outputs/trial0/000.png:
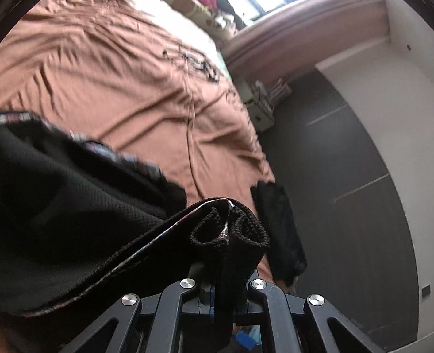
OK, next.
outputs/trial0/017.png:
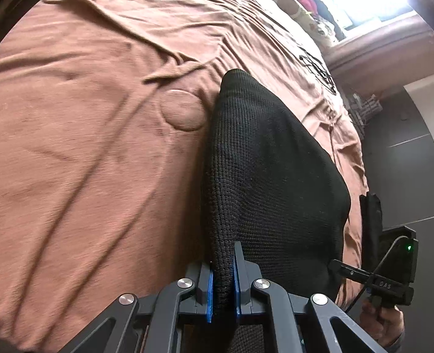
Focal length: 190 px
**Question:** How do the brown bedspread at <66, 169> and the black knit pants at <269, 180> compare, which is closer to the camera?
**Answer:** The brown bedspread

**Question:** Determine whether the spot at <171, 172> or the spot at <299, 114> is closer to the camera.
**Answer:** The spot at <171, 172>

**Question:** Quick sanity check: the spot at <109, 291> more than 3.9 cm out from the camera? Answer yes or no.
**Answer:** Yes

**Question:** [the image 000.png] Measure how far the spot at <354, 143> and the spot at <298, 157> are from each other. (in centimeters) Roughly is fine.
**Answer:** 51 cm

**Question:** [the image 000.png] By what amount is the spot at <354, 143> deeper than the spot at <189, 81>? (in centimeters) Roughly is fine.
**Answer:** 68 cm

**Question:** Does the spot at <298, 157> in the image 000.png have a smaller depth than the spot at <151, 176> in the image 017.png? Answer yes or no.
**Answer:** No

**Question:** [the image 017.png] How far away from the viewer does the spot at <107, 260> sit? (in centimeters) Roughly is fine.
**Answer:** 10 cm

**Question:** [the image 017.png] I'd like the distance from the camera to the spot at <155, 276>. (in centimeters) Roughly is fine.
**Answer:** 11 cm

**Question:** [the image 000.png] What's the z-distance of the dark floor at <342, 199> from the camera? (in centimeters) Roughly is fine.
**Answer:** 116 cm

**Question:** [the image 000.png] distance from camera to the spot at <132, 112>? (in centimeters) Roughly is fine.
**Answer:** 31 cm

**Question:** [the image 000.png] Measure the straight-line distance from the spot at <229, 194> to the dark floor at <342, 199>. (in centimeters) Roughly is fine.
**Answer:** 116 cm

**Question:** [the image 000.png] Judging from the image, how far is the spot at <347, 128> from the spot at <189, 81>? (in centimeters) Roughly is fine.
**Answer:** 139 cm

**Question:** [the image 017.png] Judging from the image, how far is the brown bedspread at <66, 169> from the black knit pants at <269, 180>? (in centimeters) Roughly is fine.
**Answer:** 15 cm

